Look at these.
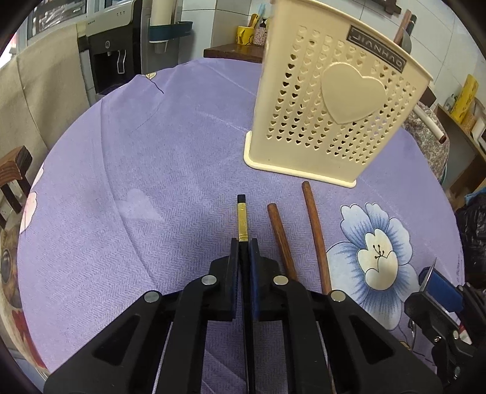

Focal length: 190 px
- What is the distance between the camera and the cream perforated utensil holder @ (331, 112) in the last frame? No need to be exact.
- 12 centimeters, roughly.
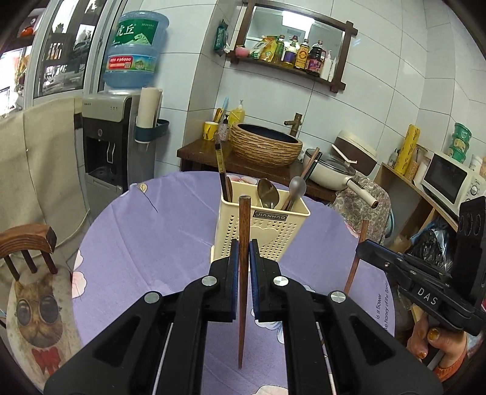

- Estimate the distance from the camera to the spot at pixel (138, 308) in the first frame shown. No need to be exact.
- Maybe 5 centimeters.
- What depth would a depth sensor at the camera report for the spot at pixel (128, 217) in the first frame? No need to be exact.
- 13 centimeters or so.
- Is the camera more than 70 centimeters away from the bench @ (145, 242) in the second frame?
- no
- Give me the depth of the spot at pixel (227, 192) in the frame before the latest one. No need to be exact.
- It's roughly 16 centimeters from the lens.
